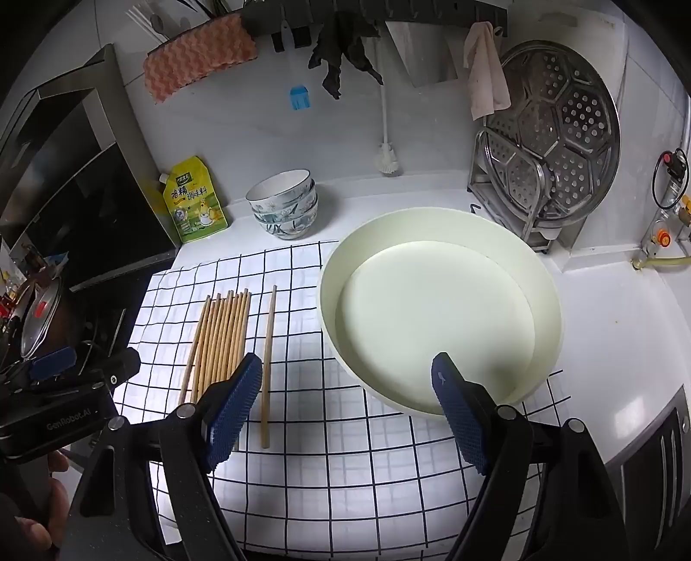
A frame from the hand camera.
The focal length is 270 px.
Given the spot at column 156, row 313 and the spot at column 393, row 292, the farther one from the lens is the spot at column 156, row 313.
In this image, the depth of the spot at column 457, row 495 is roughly 20 centimeters.
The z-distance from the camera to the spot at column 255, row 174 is 48 centimeters.
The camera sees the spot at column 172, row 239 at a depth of 49 centimeters.
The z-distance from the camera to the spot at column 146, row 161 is 38 centimeters.
